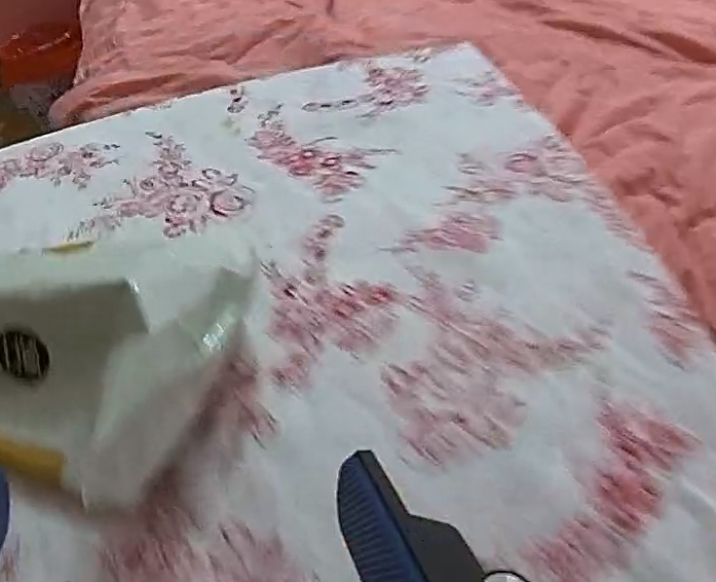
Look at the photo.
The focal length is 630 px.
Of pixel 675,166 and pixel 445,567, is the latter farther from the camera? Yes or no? No.
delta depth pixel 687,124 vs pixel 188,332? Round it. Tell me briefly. That's about 54 centimetres.
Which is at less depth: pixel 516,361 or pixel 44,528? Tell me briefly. Pixel 44,528 is nearer.
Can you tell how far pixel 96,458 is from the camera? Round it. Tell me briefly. Its depth is about 13 centimetres.
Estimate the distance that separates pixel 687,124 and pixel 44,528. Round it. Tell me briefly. They're about 79 centimetres apart.
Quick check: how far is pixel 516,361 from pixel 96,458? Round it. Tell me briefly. Close to 12 centimetres.
